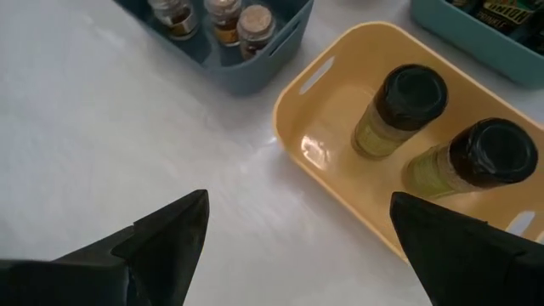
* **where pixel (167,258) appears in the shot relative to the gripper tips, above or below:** below
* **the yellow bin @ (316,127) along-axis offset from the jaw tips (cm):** 18.3
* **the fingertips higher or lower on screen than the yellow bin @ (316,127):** lower
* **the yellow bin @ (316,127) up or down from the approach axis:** down
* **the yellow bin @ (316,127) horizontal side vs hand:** right
